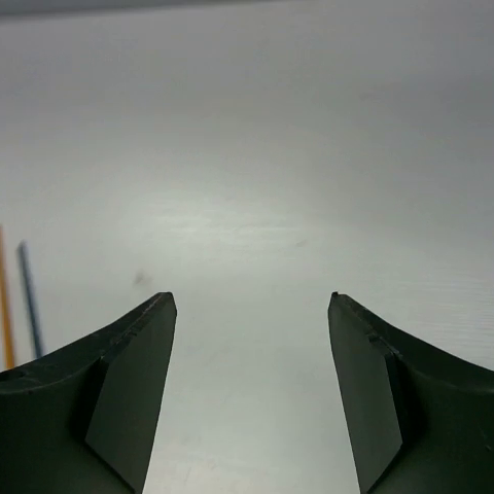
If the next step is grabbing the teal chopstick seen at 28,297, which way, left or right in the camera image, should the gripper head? left
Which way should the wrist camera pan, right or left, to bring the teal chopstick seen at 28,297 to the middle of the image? left
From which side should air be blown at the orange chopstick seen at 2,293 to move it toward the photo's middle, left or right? left
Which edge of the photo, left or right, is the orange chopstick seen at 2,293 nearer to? left
